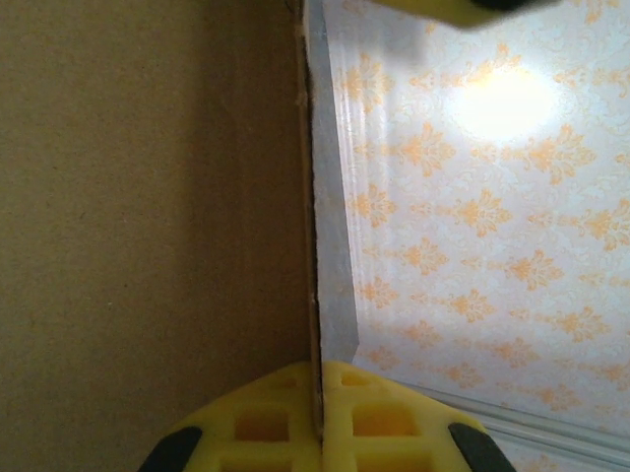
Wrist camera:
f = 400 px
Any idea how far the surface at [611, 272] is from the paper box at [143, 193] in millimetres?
483 millimeters

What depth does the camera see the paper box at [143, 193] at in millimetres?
93 millimeters

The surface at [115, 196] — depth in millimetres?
92 millimeters

